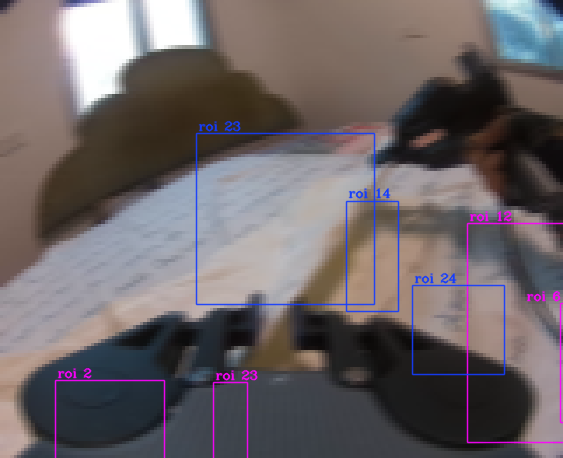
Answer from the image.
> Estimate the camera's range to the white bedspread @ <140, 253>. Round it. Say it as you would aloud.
thirty-seven centimetres
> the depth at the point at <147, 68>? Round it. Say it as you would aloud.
one hundred twenty-one centimetres
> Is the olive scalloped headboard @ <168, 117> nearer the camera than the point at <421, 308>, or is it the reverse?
the point at <421, 308>
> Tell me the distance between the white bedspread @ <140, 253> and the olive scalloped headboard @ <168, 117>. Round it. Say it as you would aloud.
one hundred thirty-six centimetres
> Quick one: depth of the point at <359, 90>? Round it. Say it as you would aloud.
one hundred seventy-eight centimetres
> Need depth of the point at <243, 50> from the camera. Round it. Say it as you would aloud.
one hundred seventy centimetres
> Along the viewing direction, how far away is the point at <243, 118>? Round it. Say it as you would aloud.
one hundred eighty-one centimetres
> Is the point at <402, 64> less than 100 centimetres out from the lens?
nope
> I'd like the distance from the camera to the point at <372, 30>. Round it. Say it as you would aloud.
one hundred forty-four centimetres
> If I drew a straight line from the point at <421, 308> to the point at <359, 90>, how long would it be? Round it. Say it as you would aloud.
two hundred nine centimetres
